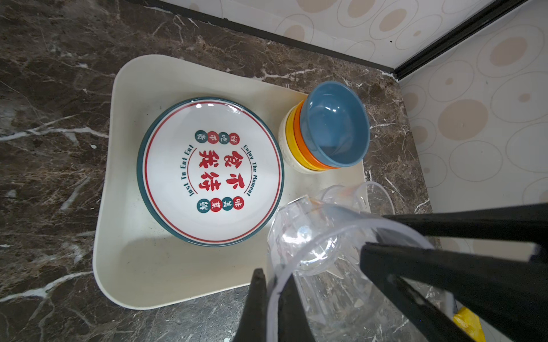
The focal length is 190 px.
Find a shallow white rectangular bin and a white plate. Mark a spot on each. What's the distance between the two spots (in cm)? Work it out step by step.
Shallow white rectangular bin: pixel (151, 270), depth ≈ 24.0 cm
White plate: pixel (210, 166), depth ≈ 28.2 cm
Offset in the image plane ≈ 13.5 cm
Depth offset = 28.2 - 24.0 = 4.2 cm
Straight-line distance = √(offset in the image plane² + depth offset²) = √(13.5² + 4.2²) = 14.1 cm
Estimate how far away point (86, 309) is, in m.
0.214
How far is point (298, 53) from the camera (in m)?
0.439
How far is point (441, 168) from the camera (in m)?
0.584
